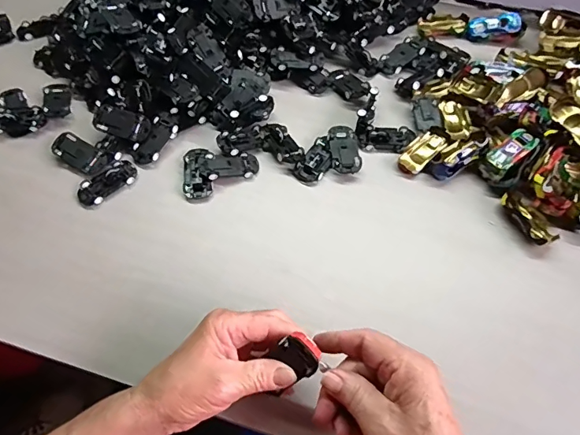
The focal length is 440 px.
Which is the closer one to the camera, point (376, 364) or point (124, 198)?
point (376, 364)

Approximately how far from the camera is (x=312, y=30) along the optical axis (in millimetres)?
539

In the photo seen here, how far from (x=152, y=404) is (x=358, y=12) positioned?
48.8cm

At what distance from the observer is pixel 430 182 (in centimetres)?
47.5

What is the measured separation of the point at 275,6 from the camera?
1.711 ft

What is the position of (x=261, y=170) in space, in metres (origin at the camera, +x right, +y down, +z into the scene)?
(-0.032, -0.051, 0.483)

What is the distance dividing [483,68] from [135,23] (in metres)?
0.405

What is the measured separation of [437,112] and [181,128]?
0.294 metres

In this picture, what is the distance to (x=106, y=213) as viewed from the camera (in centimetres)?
45.6

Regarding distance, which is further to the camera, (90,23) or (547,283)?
(90,23)

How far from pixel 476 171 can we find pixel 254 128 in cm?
24.9

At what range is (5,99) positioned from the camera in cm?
51.6

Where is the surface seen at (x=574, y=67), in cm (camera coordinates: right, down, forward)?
(33.2, -17.5, 51.8)

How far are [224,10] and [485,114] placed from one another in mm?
317

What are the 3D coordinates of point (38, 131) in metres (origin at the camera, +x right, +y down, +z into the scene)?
(-0.292, -0.099, 0.509)

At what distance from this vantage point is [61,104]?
0.518 meters

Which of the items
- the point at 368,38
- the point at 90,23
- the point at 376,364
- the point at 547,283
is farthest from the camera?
the point at 368,38

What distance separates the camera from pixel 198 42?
1.667 feet

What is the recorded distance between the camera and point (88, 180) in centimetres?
47.4

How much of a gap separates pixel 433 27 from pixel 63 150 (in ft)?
1.596

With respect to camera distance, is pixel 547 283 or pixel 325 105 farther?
pixel 325 105

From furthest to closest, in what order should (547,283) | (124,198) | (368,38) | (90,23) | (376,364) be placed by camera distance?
1. (368,38)
2. (90,23)
3. (124,198)
4. (547,283)
5. (376,364)

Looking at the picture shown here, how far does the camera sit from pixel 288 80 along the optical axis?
0.549 m
